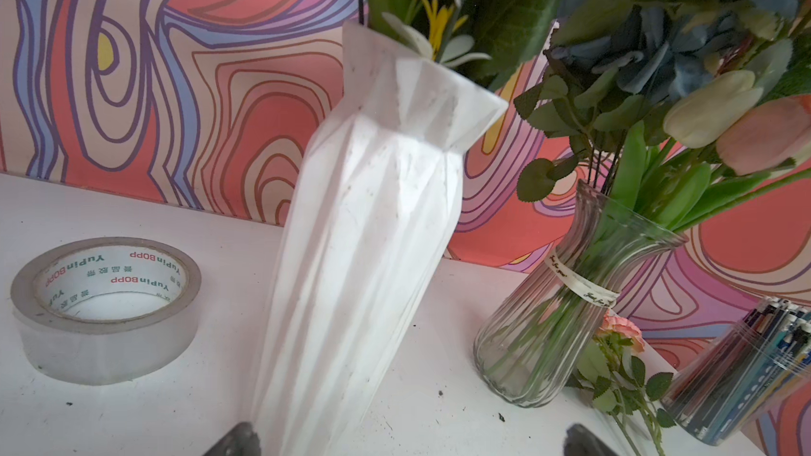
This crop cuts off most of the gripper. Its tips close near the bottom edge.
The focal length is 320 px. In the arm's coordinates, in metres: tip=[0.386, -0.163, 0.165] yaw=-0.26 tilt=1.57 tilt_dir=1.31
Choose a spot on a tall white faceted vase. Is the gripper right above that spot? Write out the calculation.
Tall white faceted vase: pixel (366, 274)
Where the gripper would land: below the image
Gap right in the image ≈ -0.024 m
Gap up in the image ≈ 0.055 m
Image right, in the arm's axes = (cos(yaw), sin(yaw)) = (cos(-0.26), sin(-0.26)) = (0.966, -0.257)
Image up, in the arm's axes = (-sin(yaw), cos(yaw)) = (0.257, 0.966)
Move = gap right × image right + gap up × image up = -0.024 × (0.966, -0.257) + 0.055 × (0.257, 0.966) = (-0.009, 0.059) m
Target = tip + move = (0.386, -0.163) + (-0.009, 0.059) = (0.377, -0.104) m
Length of the move = √((-0.009)² + 0.059²) = 0.060 m
Lined up (within 0.02 m)? 0.060 ≥ 0.02, so no
